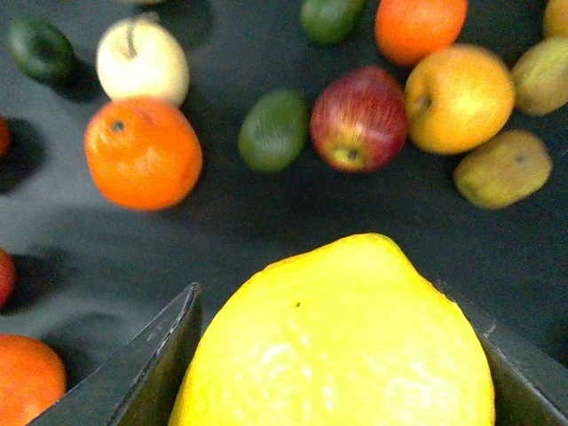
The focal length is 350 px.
**Question:** Compute the depth of pixel [176, 45] in camera coordinates.
A: 65.5 centimeters B: 32.7 centimeters C: 16.3 centimeters D: 8.1 centimeters
**Answer:** B

**Question:** In this picture, how far from the camera is the red apple at [360, 118]?
A: 11.8 centimeters B: 28.1 centimeters C: 18.2 centimeters D: 7.6 centimeters
**Answer:** B

**Question:** How far is pixel [210, 242] from where the picture was taken?
A: 46.4 centimeters B: 16.5 centimeters C: 32.8 centimeters D: 23.2 centimeters
**Answer:** C

**Question:** How far is pixel [216, 327] from where the picture was taken?
A: 4.1 centimeters B: 7.0 centimeters
**Answer:** B

**Question:** When you look at this picture and think about how far things are from the camera, which would you say is nearer, pixel [227, 387] or pixel [43, 272]?
A: pixel [43, 272] B: pixel [227, 387]
**Answer:** B

